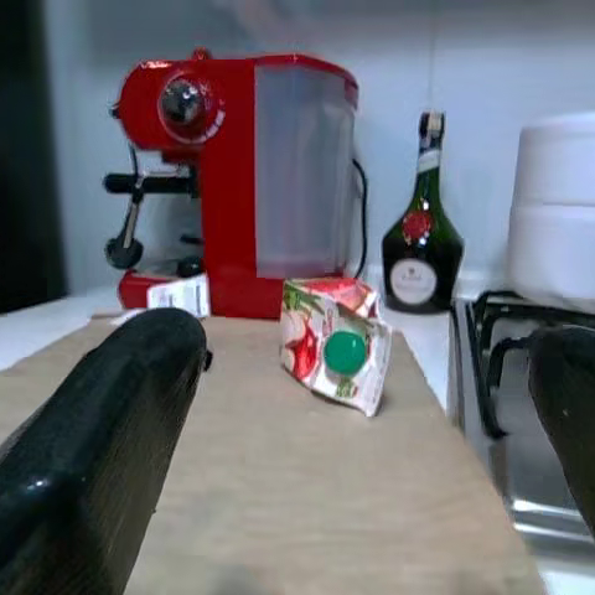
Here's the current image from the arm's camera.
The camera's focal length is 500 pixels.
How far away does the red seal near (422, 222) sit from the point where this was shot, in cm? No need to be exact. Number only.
60
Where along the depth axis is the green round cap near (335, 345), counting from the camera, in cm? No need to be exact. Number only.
34
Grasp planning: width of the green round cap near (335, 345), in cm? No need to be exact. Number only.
3
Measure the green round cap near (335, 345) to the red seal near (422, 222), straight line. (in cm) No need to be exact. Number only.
31
